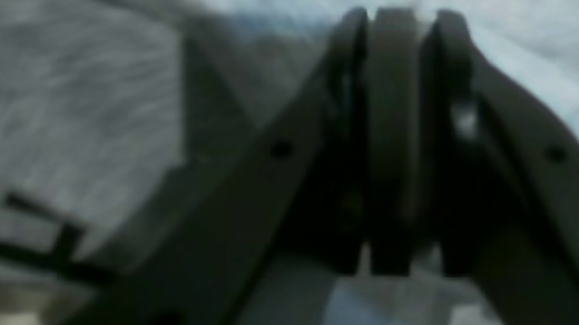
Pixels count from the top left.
Of pixel (114, 306) and pixel (504, 28), which is a longer way from the camera?
pixel (504, 28)
What's the depth to pixel (134, 323)?
6.2 cm
does the camera sit more than 4.4 cm from pixel (530, 170)
Answer yes or no.
yes
How far does pixel (270, 209) lie from the point of view of this shot?
7.5 cm
I'd like the distance from the camera to pixel (231, 284).
6.5 cm
